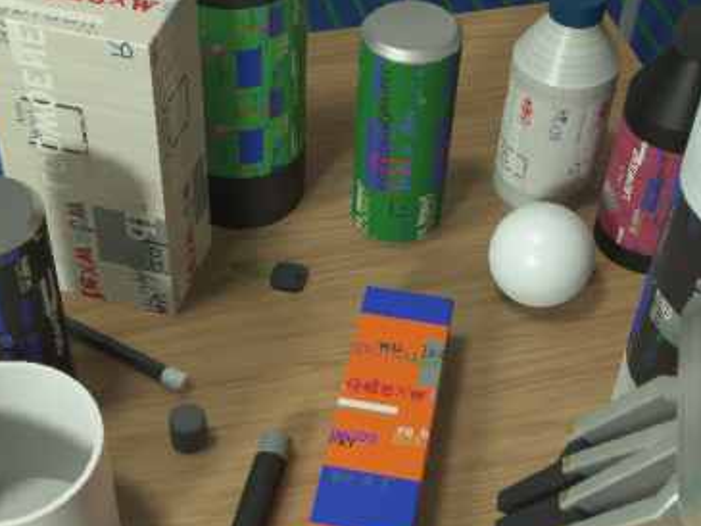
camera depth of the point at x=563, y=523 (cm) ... 46.8
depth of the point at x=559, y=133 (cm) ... 72.4
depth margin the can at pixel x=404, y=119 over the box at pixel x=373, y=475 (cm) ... 9.2
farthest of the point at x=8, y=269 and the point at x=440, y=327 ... point at x=440, y=327
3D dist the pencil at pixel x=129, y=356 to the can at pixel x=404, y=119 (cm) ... 19.0
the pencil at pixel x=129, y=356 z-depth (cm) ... 66.5
